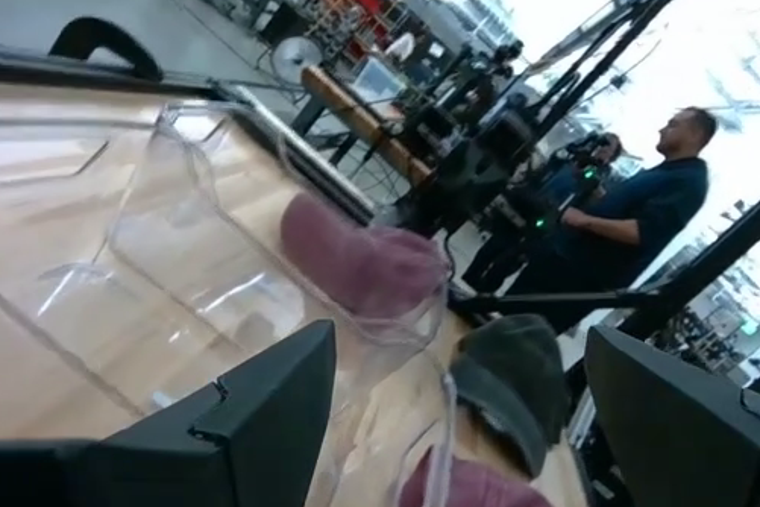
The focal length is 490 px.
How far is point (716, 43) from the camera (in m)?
3.970
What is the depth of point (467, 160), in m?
0.560
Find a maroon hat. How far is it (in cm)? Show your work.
Pixel: (373, 266)
Opposite edges: (281, 236), (439, 295)
Span in pixels = √((439 − 281)² + (295 − 236)²) = 169 px
True span ≈ 20.0 cm
Depth = focal length × true span ÷ span in pixels = 490 × 20.0 ÷ 169 = 58.0 cm
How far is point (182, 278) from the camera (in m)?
0.366
